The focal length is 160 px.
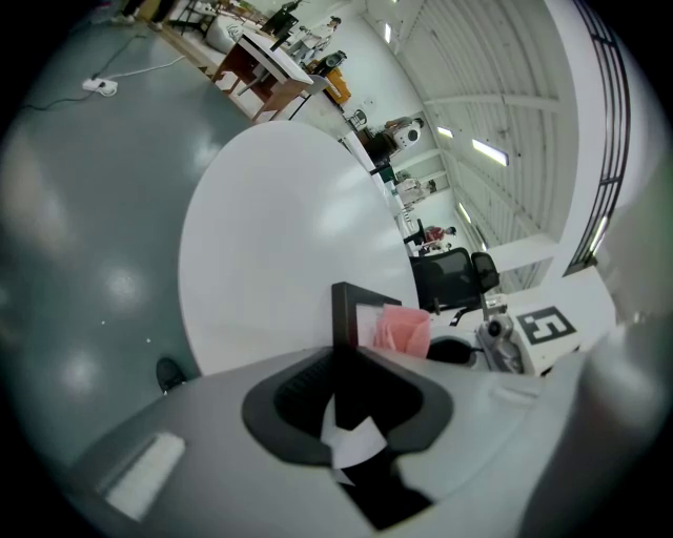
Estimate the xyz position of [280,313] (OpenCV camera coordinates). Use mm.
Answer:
(-38, 28, 92)

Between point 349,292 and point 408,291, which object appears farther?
point 408,291

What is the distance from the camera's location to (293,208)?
4.88 inches

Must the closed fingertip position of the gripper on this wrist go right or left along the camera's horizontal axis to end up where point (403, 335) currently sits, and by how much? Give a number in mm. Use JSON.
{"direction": "right", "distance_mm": 49}

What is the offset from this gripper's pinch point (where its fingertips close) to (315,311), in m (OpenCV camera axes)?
(-0.027, -0.021, 0.006)

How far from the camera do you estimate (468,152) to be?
9.718ft

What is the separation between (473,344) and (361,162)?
125.9cm

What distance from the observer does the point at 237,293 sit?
74 millimetres

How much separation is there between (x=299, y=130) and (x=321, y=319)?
21.7 cm

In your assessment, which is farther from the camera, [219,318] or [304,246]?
[304,246]

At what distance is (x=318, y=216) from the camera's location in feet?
0.485

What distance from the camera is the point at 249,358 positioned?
0.226 feet

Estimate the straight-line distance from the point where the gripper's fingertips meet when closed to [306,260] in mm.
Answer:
71

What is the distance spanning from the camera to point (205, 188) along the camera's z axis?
0.223 feet

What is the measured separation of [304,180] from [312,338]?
0.475ft

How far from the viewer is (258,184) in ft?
0.325

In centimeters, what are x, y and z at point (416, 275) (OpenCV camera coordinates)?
(64.0, 5.9, 127.6)

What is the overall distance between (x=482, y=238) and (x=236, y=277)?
19.461 feet

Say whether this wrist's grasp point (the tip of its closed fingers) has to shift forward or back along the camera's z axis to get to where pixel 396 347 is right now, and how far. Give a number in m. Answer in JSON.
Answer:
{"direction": "forward", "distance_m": 0.026}

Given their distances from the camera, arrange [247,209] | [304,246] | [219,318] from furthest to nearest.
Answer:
[304,246], [247,209], [219,318]

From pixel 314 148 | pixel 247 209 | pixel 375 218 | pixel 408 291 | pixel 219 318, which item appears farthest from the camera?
pixel 408 291

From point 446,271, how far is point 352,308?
1398 millimetres

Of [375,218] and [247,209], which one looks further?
[375,218]

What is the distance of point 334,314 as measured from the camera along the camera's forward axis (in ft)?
0.410

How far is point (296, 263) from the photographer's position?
0.112 m

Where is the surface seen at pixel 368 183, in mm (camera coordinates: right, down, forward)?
(58, -187, 319)

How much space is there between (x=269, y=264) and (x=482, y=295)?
1.573 metres
